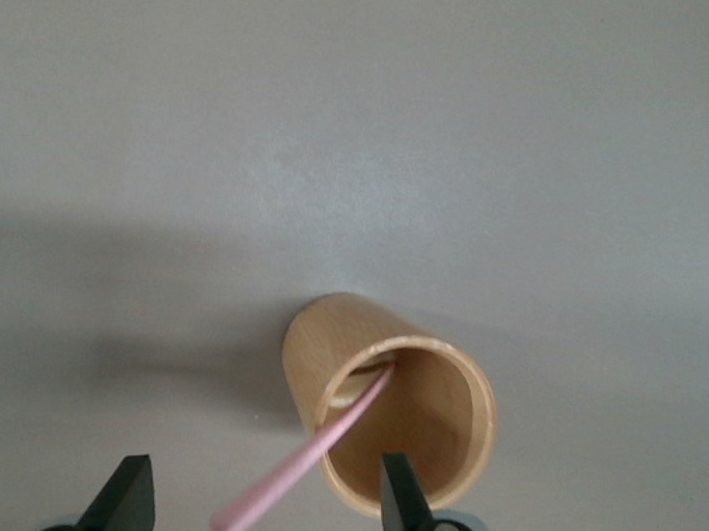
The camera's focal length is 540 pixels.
Since the orange-brown cup at (411, 423) won't move, the pale-pink chopstick at (299, 472) must go to the right in the image to meet it.
the depth move for the orange-brown cup at (411, 423) to reach the pale-pink chopstick at (299, 472), relative to the camera, is closer
